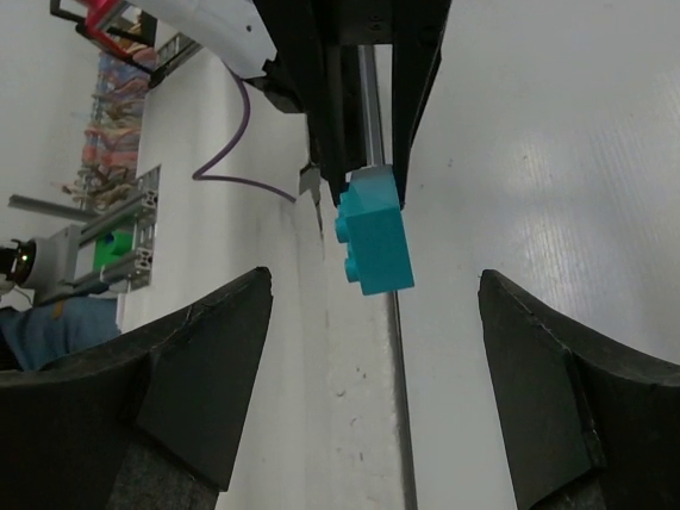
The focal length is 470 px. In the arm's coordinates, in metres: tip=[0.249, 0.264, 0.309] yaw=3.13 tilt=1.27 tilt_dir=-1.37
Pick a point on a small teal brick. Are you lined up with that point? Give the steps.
Small teal brick: pixel (369, 223)
Going straight down, the gripper lands at: (407, 288)
Error right in the picture ≈ -0.004 m
Error up in the picture ≈ 0.020 m
Picture right, in the arm's axes = (cos(yaw), sin(yaw)) = (cos(3.13), sin(3.13)) = (-1.000, 0.012)
Picture up, in the arm's axes = (-sin(yaw), cos(yaw)) = (-0.012, -1.000)
Move = error right · picture right + error up · picture up = -0.004 · (-1.000, 0.012) + 0.020 · (-0.012, -1.000) = (0.004, -0.020) m
Target = tip + move = (0.249, 0.264) + (0.004, -0.020) = (0.253, 0.244) m
Length of the move = √(0.004² + (-0.020)²) = 0.02040 m
Lined up (within 0.02 m)? 0.02040 ≥ 0.02, so no
